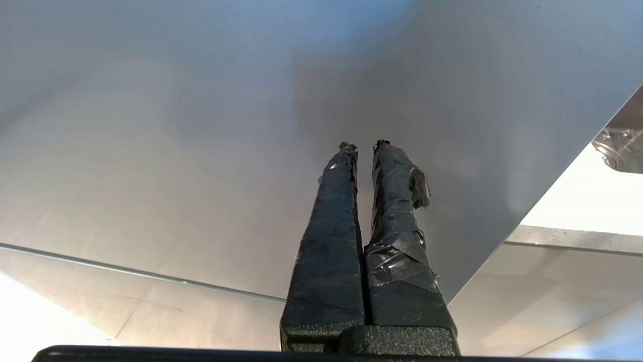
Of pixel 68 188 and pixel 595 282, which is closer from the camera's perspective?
pixel 68 188

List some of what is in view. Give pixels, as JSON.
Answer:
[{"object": "plain grey panel", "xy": [151, 151]}]

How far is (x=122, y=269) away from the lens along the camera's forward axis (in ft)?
1.430

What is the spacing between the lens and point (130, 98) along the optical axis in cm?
25.2

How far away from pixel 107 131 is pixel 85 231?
17.7cm

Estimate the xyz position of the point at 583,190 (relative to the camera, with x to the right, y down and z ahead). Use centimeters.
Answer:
(32.5, 0.8, 40.6)

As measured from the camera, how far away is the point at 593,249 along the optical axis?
15.78 inches

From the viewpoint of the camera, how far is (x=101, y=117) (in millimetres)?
269

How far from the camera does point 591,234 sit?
14.86 inches

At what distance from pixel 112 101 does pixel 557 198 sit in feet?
1.570

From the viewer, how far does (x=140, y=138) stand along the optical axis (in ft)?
0.910

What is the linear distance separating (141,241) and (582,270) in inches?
22.49

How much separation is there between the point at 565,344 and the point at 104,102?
86.8 centimetres

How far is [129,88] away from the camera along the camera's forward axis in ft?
0.805

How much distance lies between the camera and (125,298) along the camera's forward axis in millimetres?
494

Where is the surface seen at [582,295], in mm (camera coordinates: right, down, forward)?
(397, 170, 499)

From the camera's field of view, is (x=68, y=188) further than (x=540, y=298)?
No
